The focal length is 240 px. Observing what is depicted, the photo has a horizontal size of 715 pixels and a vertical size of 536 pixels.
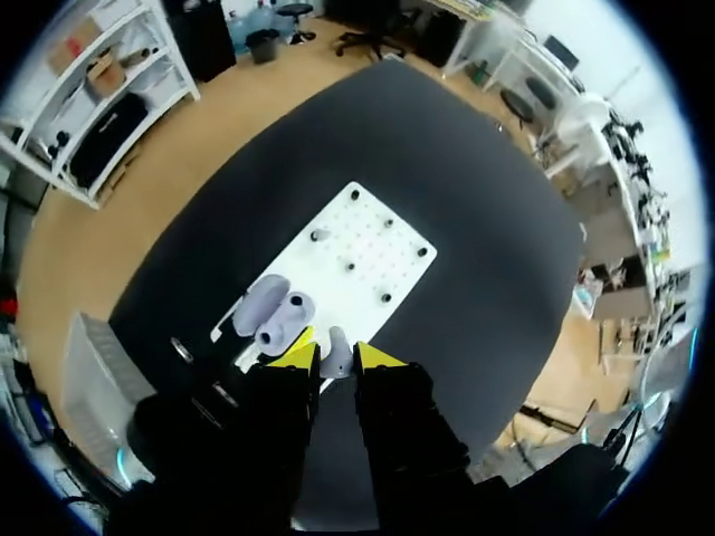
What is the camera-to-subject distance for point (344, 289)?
297 mm

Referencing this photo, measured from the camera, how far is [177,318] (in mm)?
279

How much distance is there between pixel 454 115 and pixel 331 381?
53.3 centimetres

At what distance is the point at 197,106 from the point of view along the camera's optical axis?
1225 millimetres

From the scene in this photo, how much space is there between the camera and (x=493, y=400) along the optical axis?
0.285 metres

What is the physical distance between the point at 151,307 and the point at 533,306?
0.649 metres

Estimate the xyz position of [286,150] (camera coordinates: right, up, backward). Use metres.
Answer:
(-0.091, 0.174, -0.339)

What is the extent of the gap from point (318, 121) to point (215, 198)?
0.215 meters

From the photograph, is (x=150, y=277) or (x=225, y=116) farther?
(x=225, y=116)

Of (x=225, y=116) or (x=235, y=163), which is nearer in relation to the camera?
(x=235, y=163)

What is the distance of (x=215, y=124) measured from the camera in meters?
1.199

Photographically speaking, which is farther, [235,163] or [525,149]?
[525,149]

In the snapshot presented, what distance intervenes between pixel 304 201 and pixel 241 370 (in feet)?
0.818

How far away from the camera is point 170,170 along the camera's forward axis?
1.123 metres

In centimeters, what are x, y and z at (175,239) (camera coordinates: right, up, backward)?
(-26.2, 3.2, -30.1)

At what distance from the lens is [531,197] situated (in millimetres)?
366

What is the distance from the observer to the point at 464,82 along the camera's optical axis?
5.361 ft
